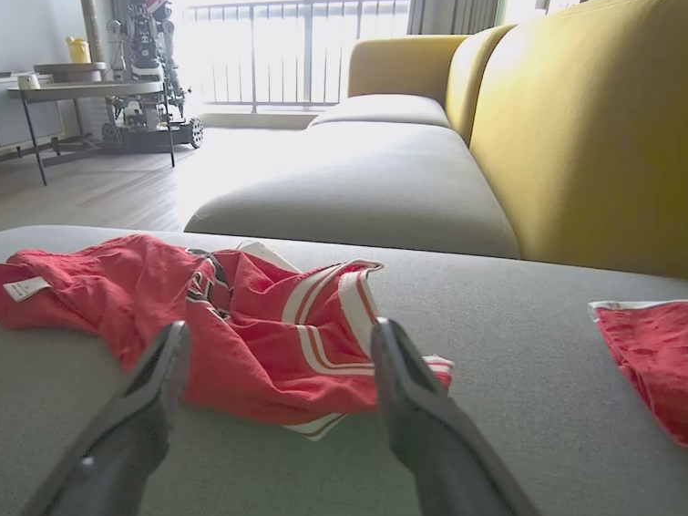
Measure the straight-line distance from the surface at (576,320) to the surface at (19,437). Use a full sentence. In the real scene, the surface at (576,320) and the surface at (19,437) are separated by 0.422 meters, point to point.
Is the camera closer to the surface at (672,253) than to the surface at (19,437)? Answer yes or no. No
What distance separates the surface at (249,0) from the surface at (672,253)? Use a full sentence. The surface at (249,0) and the surface at (672,253) are 4.030 meters apart.
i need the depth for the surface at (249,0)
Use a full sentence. The depth of the surface at (249,0) is 3.830 meters.
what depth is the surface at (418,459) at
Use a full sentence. As far as I can tell, the surface at (418,459) is 0.082 meters from the camera.
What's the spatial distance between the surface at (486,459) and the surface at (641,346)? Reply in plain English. Straight-line distance, the surface at (486,459) to the surface at (641,346): 0.291 meters.
